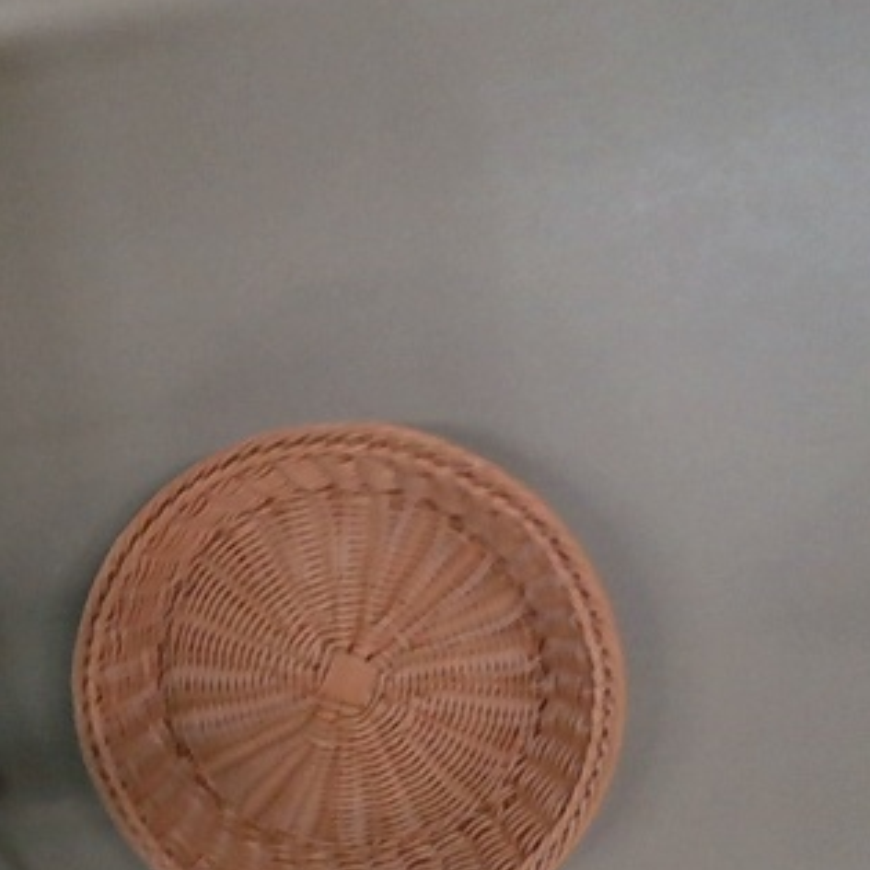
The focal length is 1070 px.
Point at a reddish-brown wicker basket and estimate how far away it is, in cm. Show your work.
Position in the image: (349, 683)
Edges: (75, 687), (622, 687)
Size in pixels = 622 - 75 = 547 px
Real size: about 29.1 cm
Distance = focal length * real size / size in pixels = 1070 * 29.1 / 547 = 56.9 cm
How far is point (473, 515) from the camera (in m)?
0.573
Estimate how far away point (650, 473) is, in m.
0.591
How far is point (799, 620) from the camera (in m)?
0.601
